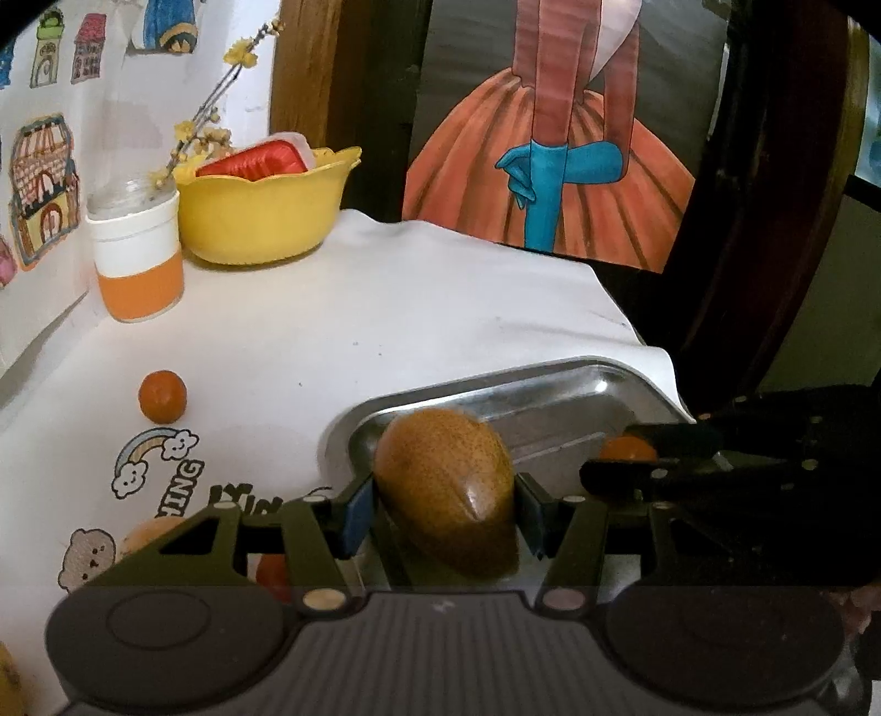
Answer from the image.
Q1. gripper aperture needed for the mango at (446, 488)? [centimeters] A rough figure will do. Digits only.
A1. 4

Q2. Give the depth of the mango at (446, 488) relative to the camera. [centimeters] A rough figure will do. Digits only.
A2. 12

